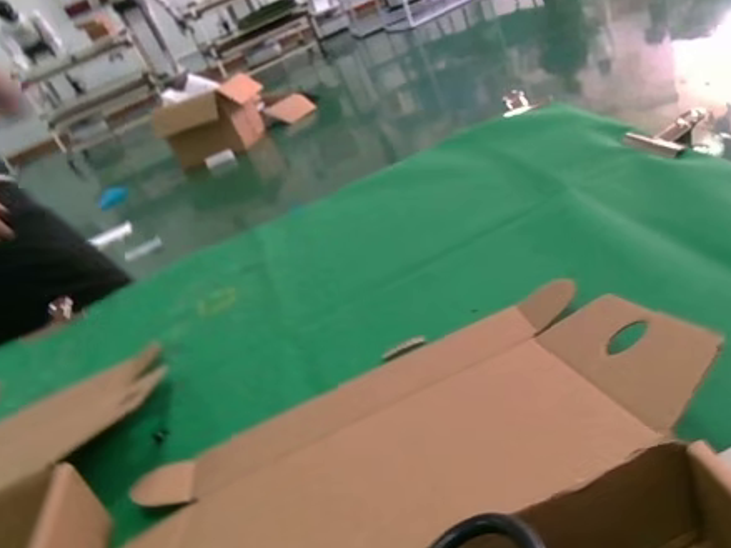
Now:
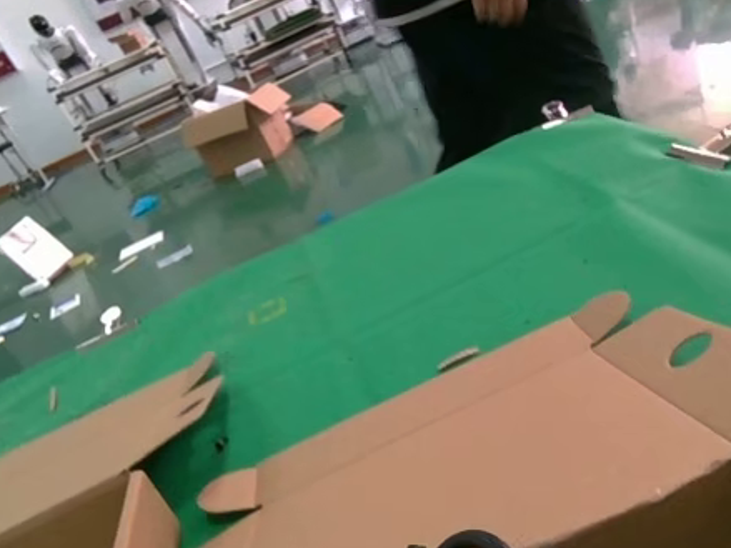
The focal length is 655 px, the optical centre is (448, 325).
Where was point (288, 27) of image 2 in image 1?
[262, 17]
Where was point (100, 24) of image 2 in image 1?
[67, 10]
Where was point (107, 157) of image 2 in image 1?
[75, 147]
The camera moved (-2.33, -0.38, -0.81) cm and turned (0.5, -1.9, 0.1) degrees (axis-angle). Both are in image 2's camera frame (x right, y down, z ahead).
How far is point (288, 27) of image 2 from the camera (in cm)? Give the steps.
Match in image 1: (262, 17)
Lens distortion: small
With the camera's turn undone = (262, 17) rotated by (-0.5, 1.9, -0.1) degrees = (285, 27)
Disparity in x = 285 - 288 = -3 px, too small to triangulate
Estimated depth: about 539.5 cm
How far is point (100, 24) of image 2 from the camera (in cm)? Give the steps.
Match in image 1: (67, 10)
Lens distortion: small
With the camera's turn undone = (67, 10) rotated by (-0.5, 1.9, -0.1) degrees = (96, 23)
Disparity in x = 96 - 100 = -4 px, too small to triangulate
Estimated depth: about 560.7 cm
